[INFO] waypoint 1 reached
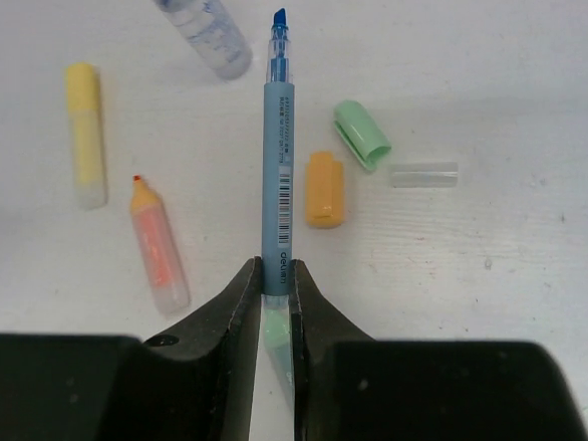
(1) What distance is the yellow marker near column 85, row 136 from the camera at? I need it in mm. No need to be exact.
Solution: It's about 302 millimeters away.
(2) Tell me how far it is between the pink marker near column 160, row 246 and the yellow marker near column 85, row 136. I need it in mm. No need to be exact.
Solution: They're about 112 millimeters apart.
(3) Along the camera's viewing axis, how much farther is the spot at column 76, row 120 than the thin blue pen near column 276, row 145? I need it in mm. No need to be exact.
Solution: 169 millimeters more distance.
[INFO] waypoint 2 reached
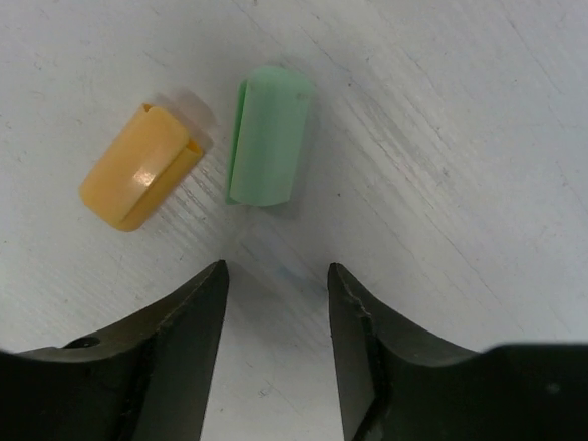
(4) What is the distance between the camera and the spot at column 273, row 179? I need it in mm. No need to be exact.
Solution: Approximately 122 millimeters.
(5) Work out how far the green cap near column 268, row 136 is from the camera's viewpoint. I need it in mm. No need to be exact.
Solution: Looks like 117 millimeters.
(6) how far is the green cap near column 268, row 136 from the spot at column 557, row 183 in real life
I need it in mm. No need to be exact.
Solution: It's about 104 millimeters.
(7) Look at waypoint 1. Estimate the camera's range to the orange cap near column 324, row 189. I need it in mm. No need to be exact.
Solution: The depth is 241 millimeters.
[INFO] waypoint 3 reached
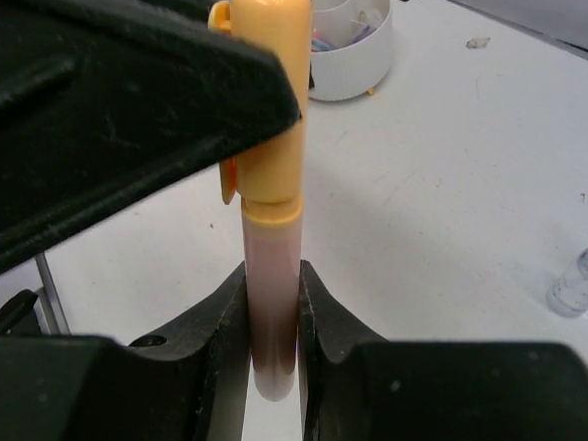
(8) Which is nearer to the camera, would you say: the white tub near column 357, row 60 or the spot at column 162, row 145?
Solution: It's the spot at column 162, row 145.
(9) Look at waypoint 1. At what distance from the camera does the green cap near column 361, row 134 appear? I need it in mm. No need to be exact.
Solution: Depth: 240 millimeters.
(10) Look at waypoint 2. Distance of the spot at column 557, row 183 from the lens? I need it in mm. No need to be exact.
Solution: The spot at column 557, row 183 sits about 138 millimeters away.
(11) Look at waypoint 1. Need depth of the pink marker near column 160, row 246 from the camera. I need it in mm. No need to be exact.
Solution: Depth: 270 millimeters.
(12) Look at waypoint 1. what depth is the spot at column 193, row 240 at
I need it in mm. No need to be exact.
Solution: Roughly 277 millimeters from the viewpoint.
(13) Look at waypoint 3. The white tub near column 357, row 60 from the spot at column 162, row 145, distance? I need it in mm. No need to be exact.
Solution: They're about 455 millimeters apart.
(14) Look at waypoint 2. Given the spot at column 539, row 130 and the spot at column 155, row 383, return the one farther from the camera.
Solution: That would be the spot at column 539, row 130.
